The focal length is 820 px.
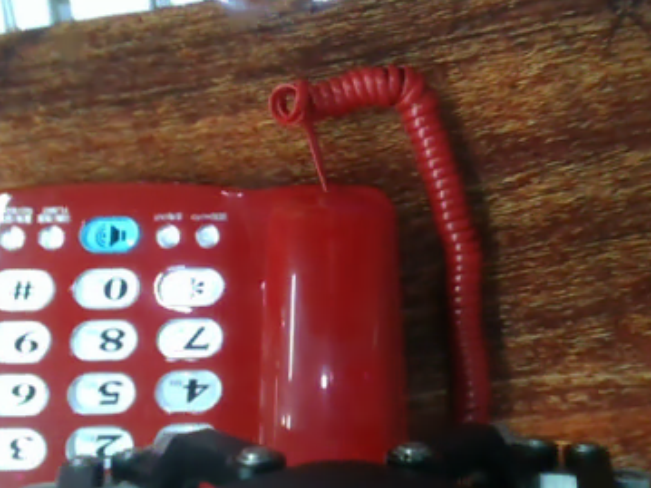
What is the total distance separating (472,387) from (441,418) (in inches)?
0.88

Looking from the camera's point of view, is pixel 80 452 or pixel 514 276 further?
pixel 514 276

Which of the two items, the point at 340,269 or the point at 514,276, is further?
the point at 514,276

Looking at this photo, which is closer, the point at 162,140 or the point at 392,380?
the point at 392,380

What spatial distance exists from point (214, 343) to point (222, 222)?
0.04m

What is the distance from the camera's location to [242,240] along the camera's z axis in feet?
1.00

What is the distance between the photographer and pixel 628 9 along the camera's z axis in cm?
32.6

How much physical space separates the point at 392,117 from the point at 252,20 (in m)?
0.07

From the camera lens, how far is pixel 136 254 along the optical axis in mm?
301

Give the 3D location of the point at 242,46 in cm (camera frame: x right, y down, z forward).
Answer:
(-3.4, -7.9, 32.7)

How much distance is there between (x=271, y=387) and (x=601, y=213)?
5.99 inches

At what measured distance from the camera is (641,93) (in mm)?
329

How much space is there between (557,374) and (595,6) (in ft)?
0.50

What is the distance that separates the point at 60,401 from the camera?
294 mm

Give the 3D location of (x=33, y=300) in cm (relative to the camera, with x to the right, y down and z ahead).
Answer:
(-10.4, 2.0, 29.8)

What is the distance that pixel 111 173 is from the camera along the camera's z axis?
0.33 m

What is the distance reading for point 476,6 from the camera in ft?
1.07

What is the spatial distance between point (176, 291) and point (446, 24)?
5.91 inches

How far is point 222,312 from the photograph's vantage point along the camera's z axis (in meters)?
0.30

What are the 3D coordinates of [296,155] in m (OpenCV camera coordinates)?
(-0.012, -0.036, 0.330)

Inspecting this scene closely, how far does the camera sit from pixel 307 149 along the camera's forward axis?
1.083 ft
